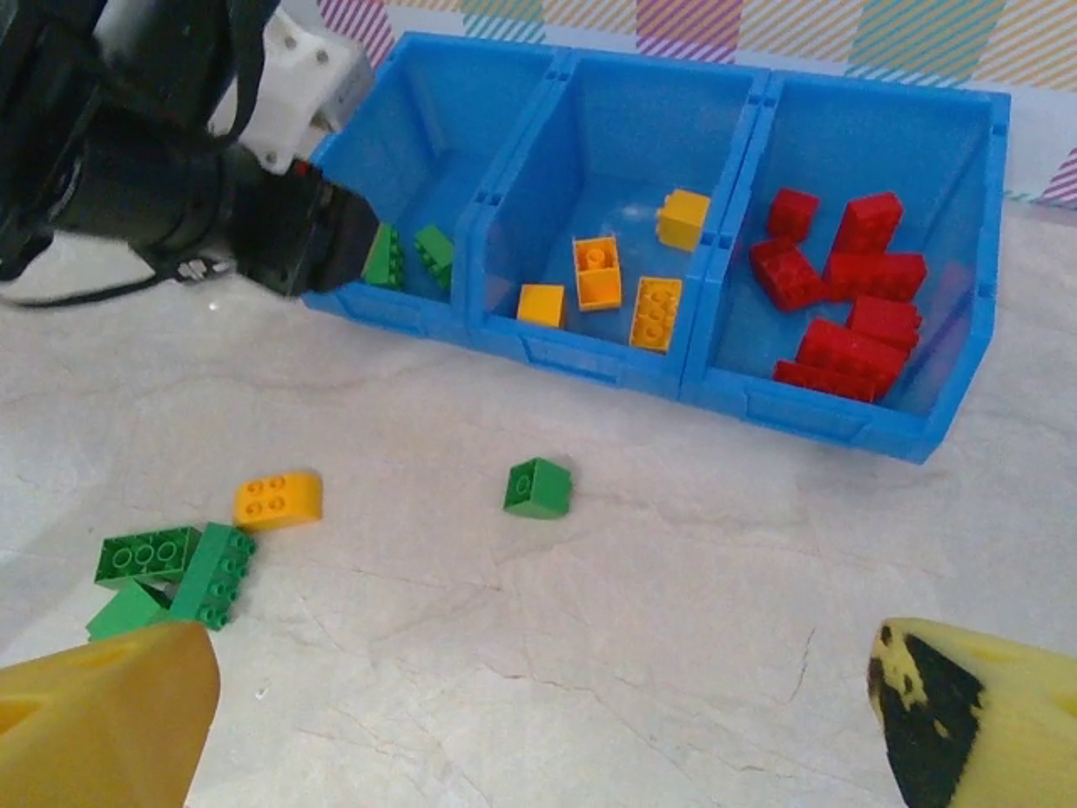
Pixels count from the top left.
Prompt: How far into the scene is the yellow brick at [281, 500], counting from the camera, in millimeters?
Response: 454 mm.

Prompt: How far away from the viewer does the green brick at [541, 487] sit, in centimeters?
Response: 42.5 cm.

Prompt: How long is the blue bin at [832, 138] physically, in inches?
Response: 9.6 in.

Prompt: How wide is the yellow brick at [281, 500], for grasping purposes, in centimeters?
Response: 3.5 cm.

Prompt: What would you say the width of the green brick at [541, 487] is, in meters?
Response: 0.041 m.

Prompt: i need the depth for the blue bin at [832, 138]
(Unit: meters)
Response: 0.472 m.

